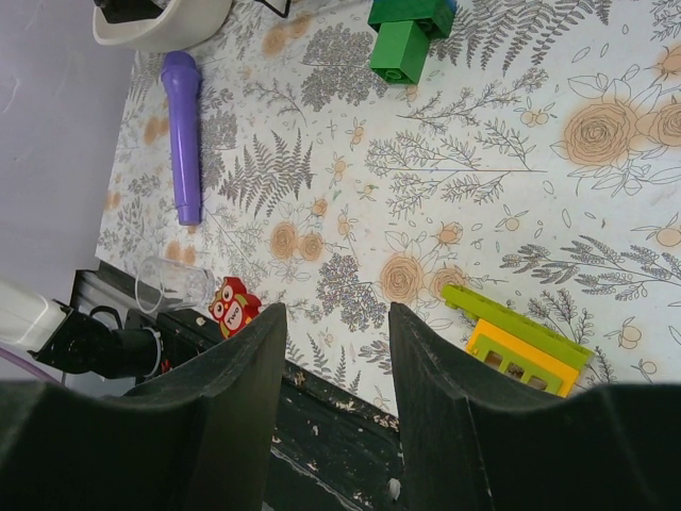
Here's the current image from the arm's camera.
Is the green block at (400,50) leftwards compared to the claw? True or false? False
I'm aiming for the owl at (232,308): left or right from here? Left
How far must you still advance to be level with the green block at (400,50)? 25.9 centimetres
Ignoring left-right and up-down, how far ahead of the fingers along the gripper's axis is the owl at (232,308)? 16.8 centimetres
